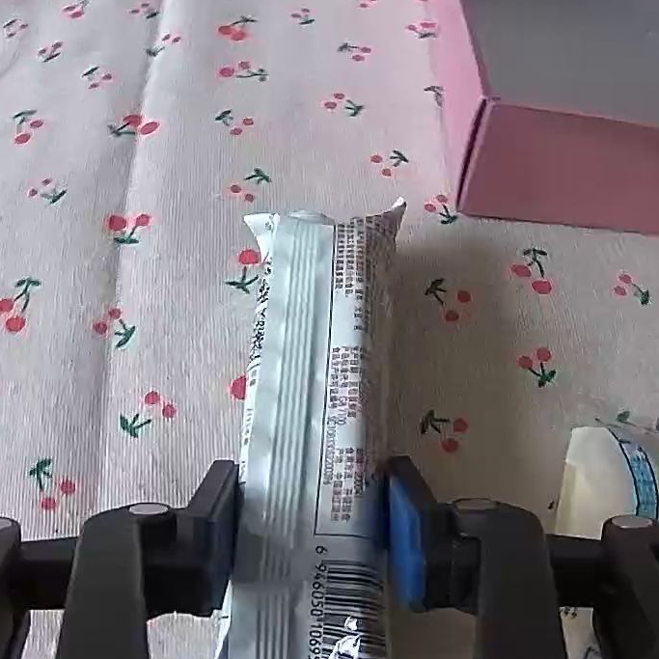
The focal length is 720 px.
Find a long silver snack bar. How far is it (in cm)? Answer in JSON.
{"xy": [307, 588], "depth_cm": 12.7}
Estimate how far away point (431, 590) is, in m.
0.10
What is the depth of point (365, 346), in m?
0.15
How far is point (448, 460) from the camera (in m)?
0.17
